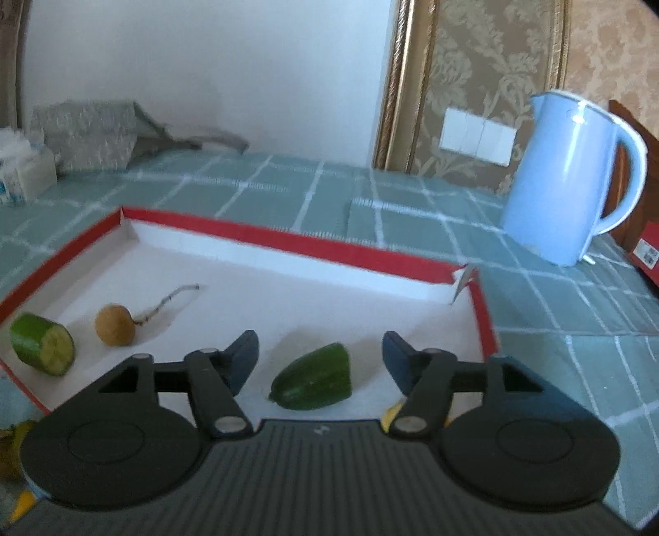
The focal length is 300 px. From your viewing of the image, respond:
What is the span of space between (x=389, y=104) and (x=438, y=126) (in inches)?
4.56

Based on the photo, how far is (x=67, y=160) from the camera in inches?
15.34

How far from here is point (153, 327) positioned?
18.1 cm

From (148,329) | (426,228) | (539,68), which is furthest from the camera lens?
(539,68)

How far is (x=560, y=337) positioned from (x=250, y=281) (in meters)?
0.285

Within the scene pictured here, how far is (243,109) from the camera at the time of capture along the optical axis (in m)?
0.650

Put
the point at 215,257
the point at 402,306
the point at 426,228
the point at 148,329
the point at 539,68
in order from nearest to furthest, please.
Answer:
the point at 148,329, the point at 402,306, the point at 215,257, the point at 426,228, the point at 539,68

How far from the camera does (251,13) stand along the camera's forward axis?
52.1cm

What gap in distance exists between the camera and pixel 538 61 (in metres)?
0.435

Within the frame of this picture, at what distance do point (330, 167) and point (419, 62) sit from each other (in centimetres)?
28.6

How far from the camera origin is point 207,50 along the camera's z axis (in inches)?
22.41

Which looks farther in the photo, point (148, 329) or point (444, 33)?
point (444, 33)

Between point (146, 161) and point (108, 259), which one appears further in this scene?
point (146, 161)

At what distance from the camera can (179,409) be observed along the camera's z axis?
0.131 m

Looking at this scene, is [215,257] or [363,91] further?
[363,91]

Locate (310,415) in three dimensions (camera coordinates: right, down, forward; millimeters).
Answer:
(-5, 82, 149)

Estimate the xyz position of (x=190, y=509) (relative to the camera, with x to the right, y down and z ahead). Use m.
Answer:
(-0.020, 0.038, 0.032)

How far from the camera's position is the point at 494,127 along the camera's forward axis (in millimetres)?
534

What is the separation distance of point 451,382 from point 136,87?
2.959ft

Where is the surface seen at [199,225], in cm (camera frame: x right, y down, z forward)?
(-10.2, -3.1, 24.8)

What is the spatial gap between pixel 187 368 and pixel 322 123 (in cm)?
67.9

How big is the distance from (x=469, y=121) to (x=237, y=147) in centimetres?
47.2

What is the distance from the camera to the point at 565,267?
333 mm
